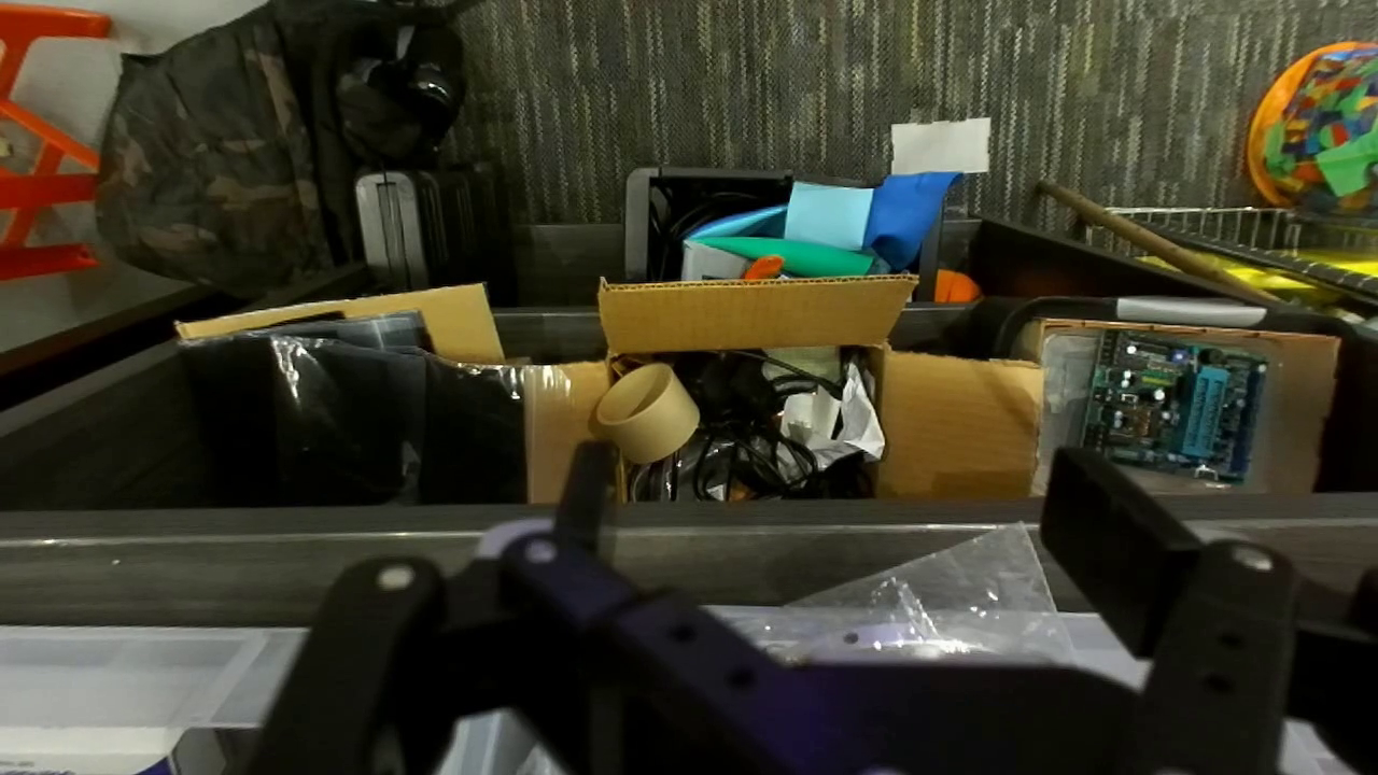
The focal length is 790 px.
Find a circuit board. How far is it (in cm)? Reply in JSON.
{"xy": [1175, 402], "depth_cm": 58.6}
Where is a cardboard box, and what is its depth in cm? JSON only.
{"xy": [959, 405], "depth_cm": 57.7}
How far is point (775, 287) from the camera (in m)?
0.506
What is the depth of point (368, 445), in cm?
59.2
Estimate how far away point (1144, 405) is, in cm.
58.8
